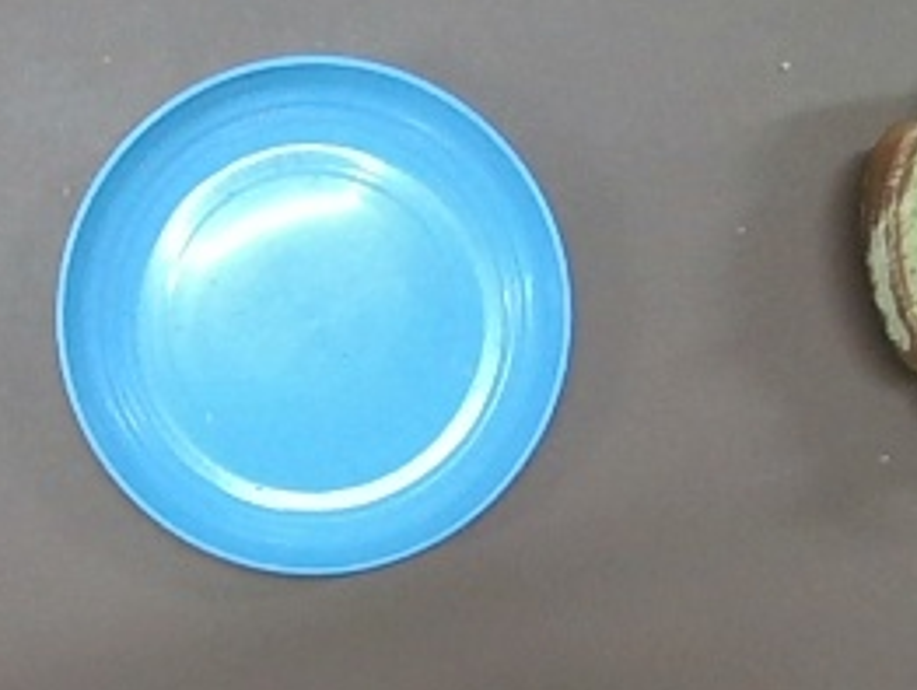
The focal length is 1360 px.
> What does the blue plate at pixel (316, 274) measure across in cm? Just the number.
19.6
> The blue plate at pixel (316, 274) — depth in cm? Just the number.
53.4
